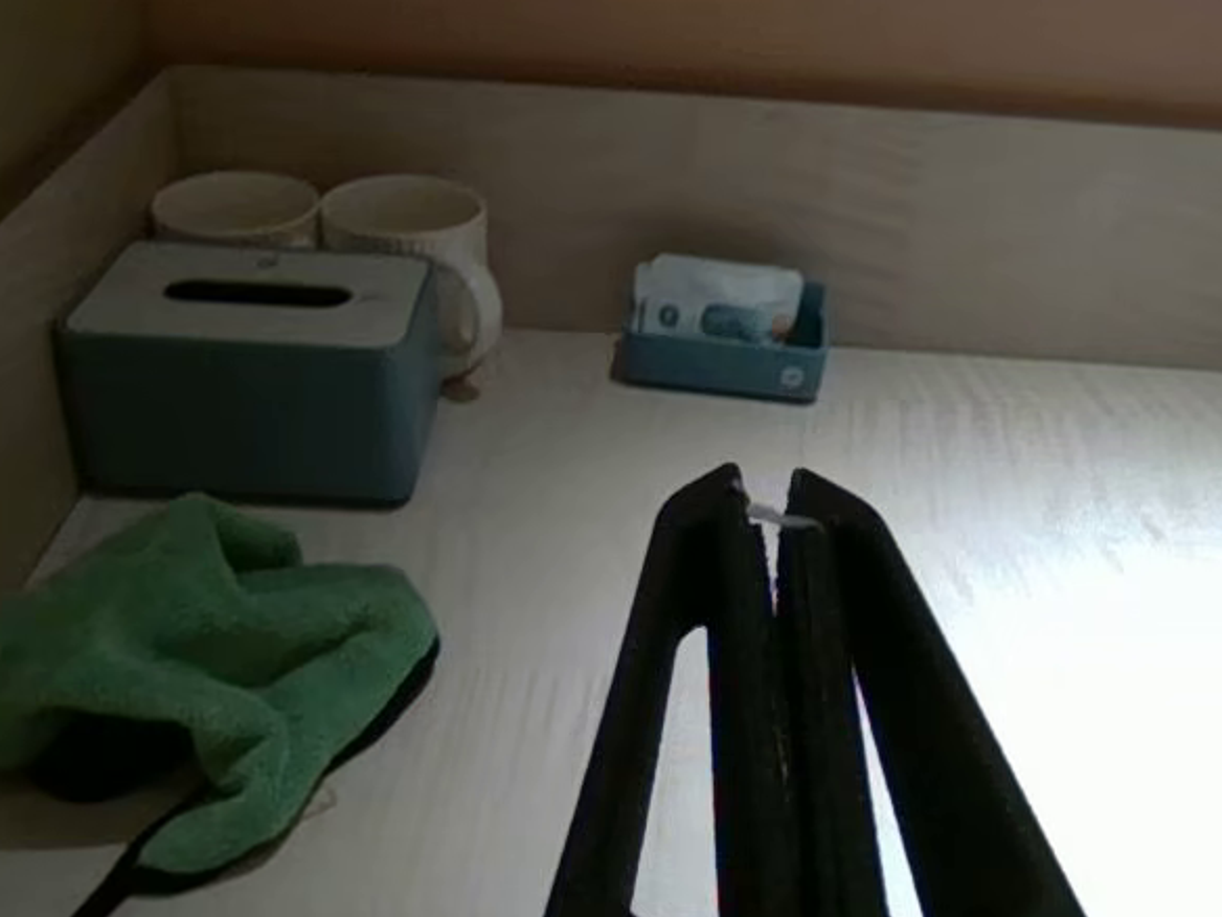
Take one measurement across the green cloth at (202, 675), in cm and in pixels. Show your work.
Actual span ≈ 12.0 cm
Opposite edges: (47, 580), (335, 758)
Apparent span = √((335 − 47)² + (758 − 580)²) = 339 px
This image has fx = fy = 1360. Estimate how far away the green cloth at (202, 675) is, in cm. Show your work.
Depth = focal length × actual span / apparent span = 1360 × 12.0 / 339 = 48.1 cm
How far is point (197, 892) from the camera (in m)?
0.47
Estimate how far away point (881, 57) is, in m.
0.76
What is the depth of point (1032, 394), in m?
0.81
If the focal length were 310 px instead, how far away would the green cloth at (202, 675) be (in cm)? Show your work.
Depth = focal length × actual span / apparent span = 310 × 12.0 / 339 = 11.0 cm
